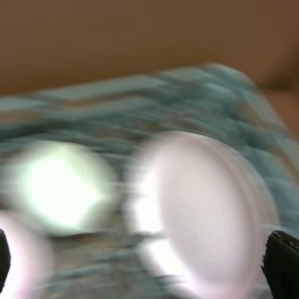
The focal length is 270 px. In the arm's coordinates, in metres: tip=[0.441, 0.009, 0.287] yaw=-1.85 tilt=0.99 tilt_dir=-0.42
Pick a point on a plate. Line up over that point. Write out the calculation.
Plate: pixel (201, 208)
Where the gripper would land: (85, 292)
Gap right in the image ≈ 0.119 m
Gap up in the image ≈ 0.085 m
Image right, in the arm's axes = (cos(yaw), sin(yaw)) = (cos(-1.85), sin(-1.85)) = (-0.276, -0.961)
Image up, in the arm's axes = (-sin(yaw), cos(yaw)) = (0.961, -0.276)
Move = gap right × image right + gap up × image up = 0.119 × (-0.276, -0.961) + 0.085 × (0.961, -0.276) = (0.049, -0.138) m
Target = tip + move = (0.441, 0.009) + (0.049, -0.138) = (0.490, -0.129) m
Distance to move = √(0.049² + (-0.138)²) = 0.146 m
Lined up before moving (within 0.02 m)? 0.146 ≥ 0.02, so no
